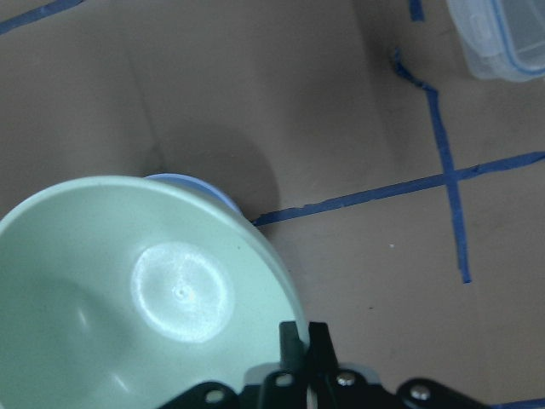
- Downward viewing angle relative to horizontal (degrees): 75
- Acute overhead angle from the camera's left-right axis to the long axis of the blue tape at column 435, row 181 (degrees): 15
